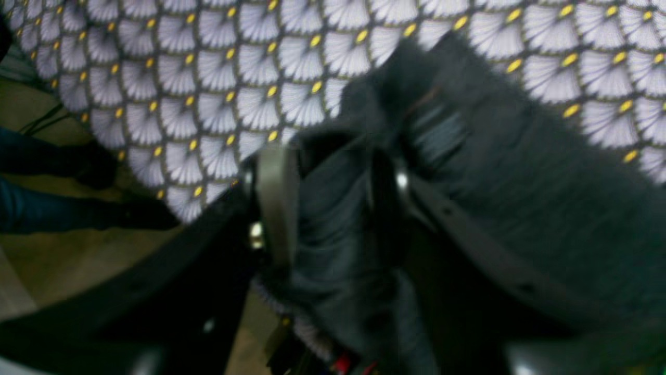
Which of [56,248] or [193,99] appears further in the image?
[56,248]

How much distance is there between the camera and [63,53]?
19.5cm

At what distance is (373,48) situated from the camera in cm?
16.6

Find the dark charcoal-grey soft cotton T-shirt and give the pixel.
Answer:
(521, 208)

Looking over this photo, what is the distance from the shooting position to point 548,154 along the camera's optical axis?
12.7cm

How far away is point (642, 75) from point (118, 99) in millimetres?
307

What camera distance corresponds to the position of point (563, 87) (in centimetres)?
15.1

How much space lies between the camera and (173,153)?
0.182 meters

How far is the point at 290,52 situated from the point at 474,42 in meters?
0.105

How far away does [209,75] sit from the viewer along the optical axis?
0.589 ft

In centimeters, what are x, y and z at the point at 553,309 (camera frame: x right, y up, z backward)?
(3.8, -2.1, -4.9)

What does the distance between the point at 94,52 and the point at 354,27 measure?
176 millimetres

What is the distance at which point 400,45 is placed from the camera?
16.3 cm

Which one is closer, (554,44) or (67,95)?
(554,44)

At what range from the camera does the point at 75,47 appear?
7.61 inches

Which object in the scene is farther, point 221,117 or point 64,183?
point 64,183

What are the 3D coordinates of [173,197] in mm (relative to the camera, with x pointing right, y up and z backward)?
(-103, -6, -182)
